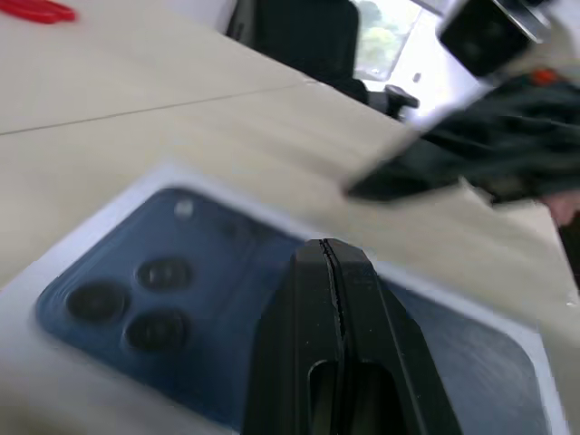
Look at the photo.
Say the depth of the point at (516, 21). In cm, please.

16.9 centimeters

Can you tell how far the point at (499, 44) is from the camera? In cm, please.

17.6 centimeters

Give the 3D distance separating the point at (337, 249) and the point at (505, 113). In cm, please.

11.6 centimeters

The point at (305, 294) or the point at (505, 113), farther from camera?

the point at (505, 113)

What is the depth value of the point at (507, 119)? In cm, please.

14.9 centimeters

